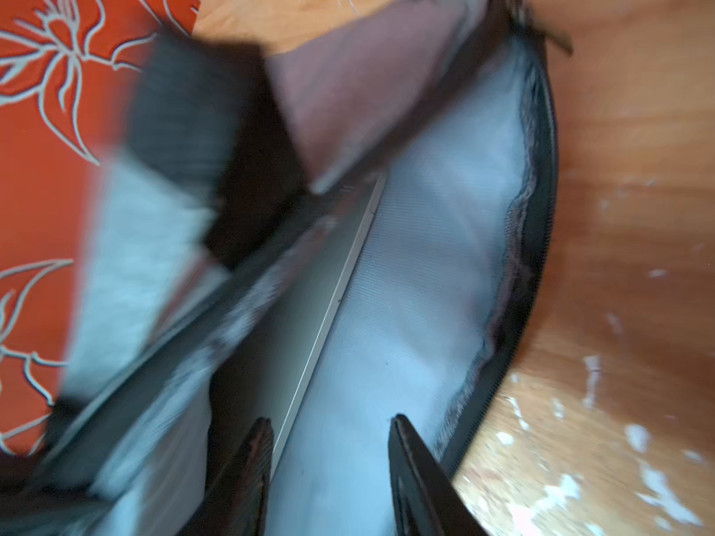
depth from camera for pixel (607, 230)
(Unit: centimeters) The camera is 15.9 cm from pixel (607, 230).
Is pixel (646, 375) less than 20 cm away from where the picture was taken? yes
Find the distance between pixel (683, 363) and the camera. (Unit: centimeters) 13.8 cm from the camera.
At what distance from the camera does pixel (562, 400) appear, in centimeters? Close to 15.7 cm.
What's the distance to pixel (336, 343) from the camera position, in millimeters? 222 mm or so.
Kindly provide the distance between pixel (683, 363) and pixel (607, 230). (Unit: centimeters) 6.0 cm
